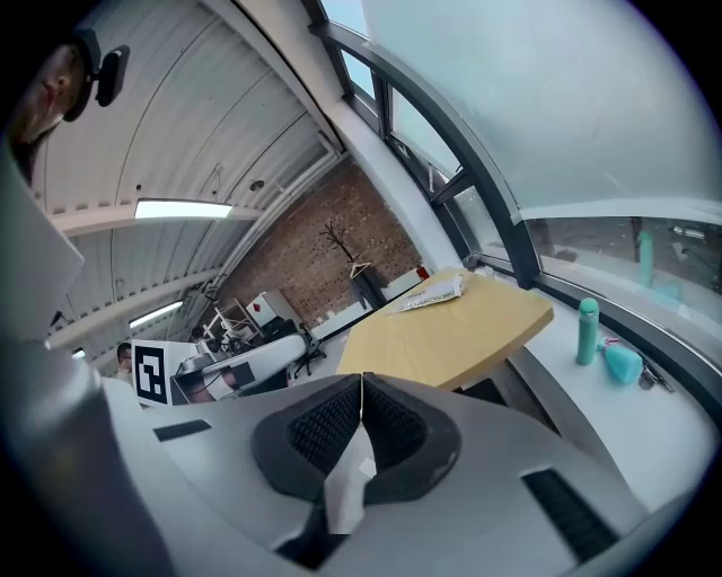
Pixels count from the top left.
[request] Not the pixel distance, the real one: how far is the point at x=302, y=280 from the point at x=362, y=240? No need to be exact. Spell it out.
[reply] One hundred thirty-nine centimetres
[request] Find the distance between the point at x=387, y=242 and the camera. No need to be exact. Spell it out.
[reply] Two hundred eighty centimetres
[request] Tell me how far into the scene the point at x=500, y=271 sits, measured from the camera. No need to be exact. Spell it out.
[reply] One hundred two centimetres
[request] Does the point at x=458, y=177 appear deeper in the image than the point at x=354, y=320?
[reply] No
[request] Are the camera and the point at x=362, y=240 separated by more than 700 centimetres?
[reply] No
[request] distance camera the point at x=237, y=318
No need to be exact. Spell it out.
[reply] Three hundred sixty centimetres
[request] depth of the point at x=302, y=280
No need to be exact. Spell it out.
[reply] Three hundred twenty-four centimetres
[request] How far apart are the point at x=354, y=320 and the point at x=500, y=271 in real space, point to point? No need to be exact. Spell it out.
[reply] Two hundred sixty-five centimetres
